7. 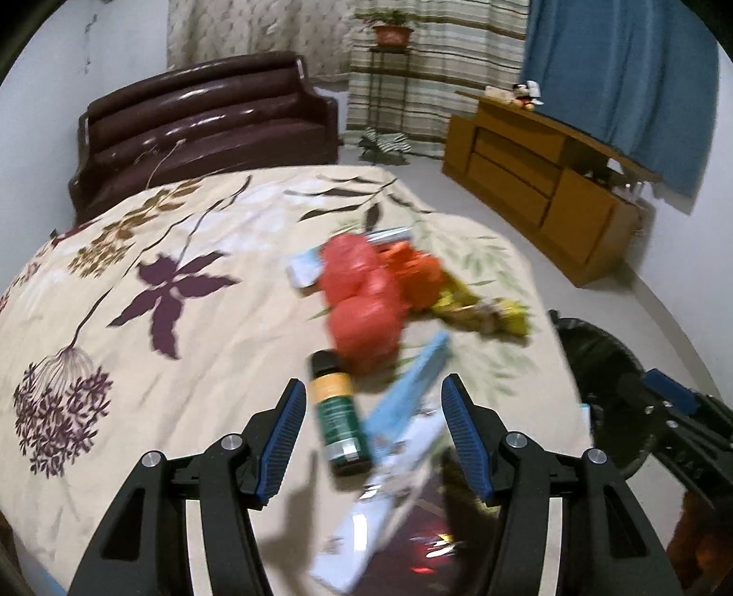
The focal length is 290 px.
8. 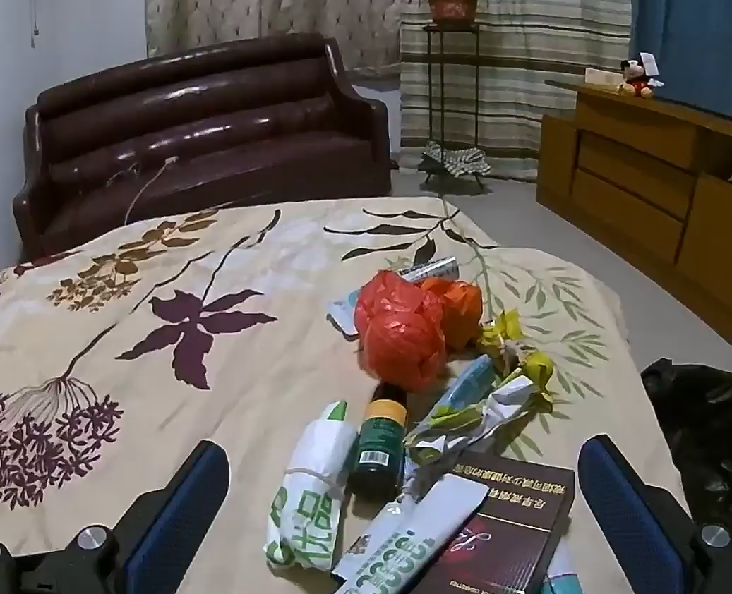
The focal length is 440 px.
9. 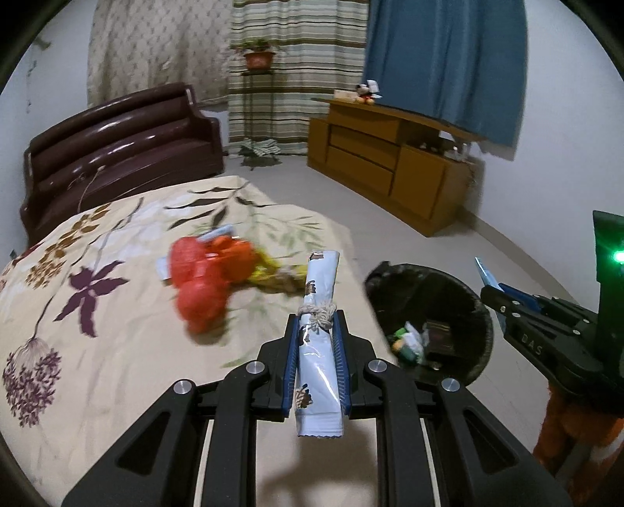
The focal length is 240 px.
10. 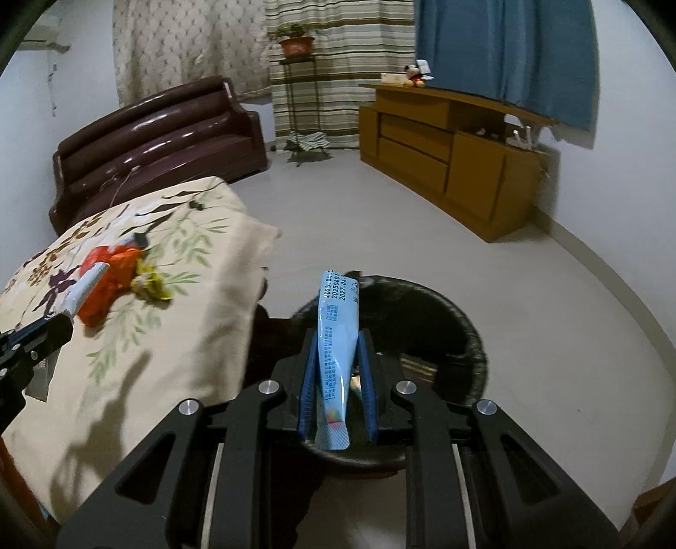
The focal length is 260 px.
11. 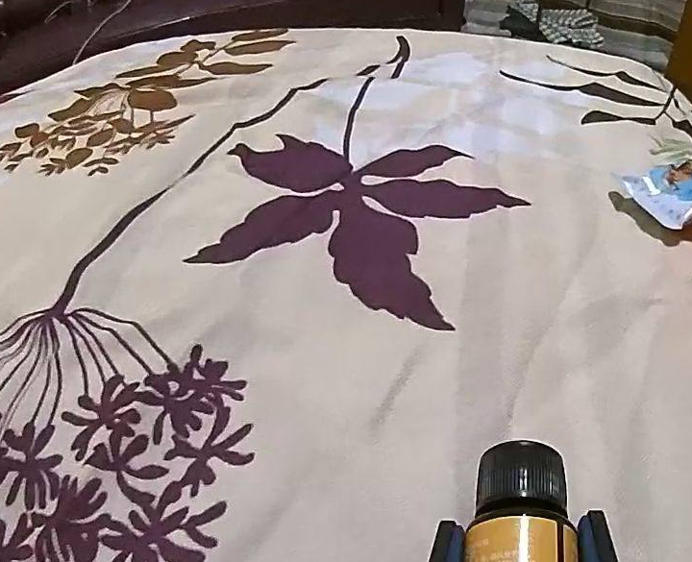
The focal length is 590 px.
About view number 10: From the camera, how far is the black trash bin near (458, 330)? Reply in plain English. The camera is separated from the black trash bin near (458, 330) by 289 mm.
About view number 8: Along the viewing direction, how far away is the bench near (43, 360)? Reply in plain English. The camera depth at the bench near (43, 360) is 300 mm.
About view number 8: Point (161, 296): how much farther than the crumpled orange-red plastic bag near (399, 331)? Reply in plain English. The camera's distance to point (161, 296) is greater than its distance to the crumpled orange-red plastic bag near (399, 331) by 145 mm.
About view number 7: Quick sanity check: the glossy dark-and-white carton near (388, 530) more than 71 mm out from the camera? yes
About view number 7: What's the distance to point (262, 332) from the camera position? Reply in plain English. The camera depth at point (262, 332) is 190 mm.
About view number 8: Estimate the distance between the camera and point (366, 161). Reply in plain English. Point (366, 161) appears at a camera distance of 2144 mm.
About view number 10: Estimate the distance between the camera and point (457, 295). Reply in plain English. Looking through the camera, point (457, 295) is about 959 mm away.
